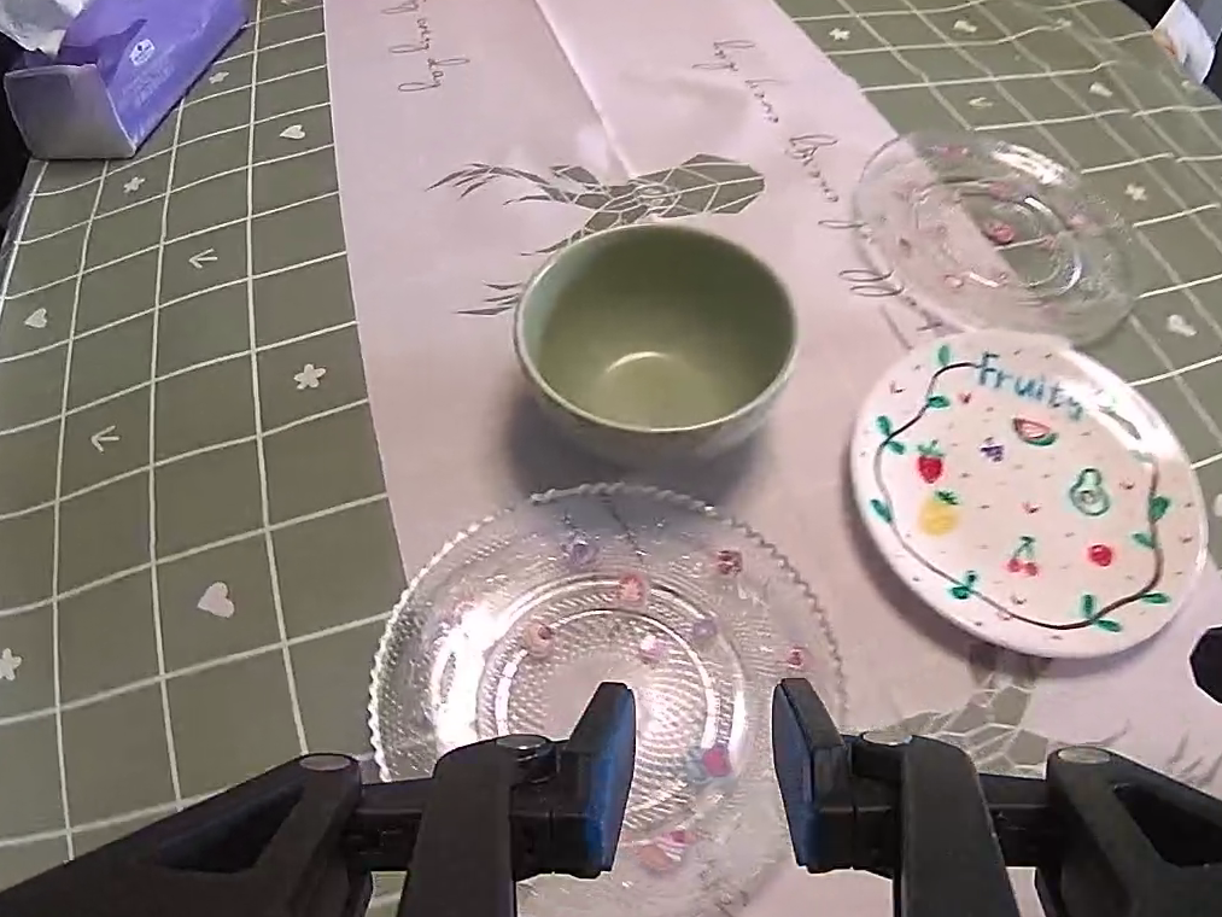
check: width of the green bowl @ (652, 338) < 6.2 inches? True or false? true
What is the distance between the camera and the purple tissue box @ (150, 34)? Approximately 16.3 inches.
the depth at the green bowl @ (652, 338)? It's 13.9 inches away.
